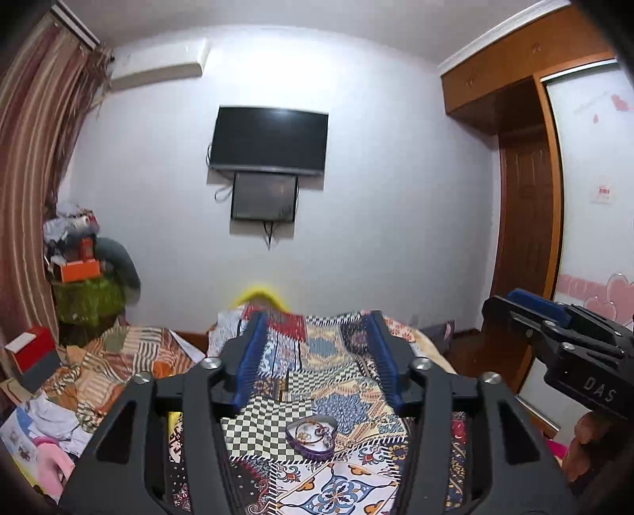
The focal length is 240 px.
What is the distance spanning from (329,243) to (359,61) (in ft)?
4.81

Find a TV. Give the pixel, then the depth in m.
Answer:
[269, 141], 1.370 m

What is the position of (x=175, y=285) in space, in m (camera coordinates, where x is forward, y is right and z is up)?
(1.440, -0.962, -0.206)

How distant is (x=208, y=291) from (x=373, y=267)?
3.776 ft

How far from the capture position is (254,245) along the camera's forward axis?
1.52 meters

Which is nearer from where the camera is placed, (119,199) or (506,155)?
(119,199)

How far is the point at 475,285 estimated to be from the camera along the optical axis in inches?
76.51

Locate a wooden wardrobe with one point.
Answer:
(527,221)

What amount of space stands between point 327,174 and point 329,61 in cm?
93.2

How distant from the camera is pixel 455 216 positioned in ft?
5.85

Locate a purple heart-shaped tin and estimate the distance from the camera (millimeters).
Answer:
[311,437], 359 millimeters

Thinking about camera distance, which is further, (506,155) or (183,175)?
(506,155)

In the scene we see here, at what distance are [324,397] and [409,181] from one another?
1604 mm

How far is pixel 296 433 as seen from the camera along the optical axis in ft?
1.19

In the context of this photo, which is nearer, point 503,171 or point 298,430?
point 298,430

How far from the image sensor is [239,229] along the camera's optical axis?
1.49m

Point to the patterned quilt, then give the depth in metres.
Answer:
[349, 400], 0.480 metres

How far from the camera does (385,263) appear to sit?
1.71m

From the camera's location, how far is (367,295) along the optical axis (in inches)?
67.76

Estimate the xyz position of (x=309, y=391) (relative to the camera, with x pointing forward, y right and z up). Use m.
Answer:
(0.549, -0.022, -0.347)

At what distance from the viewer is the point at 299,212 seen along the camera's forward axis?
1542mm
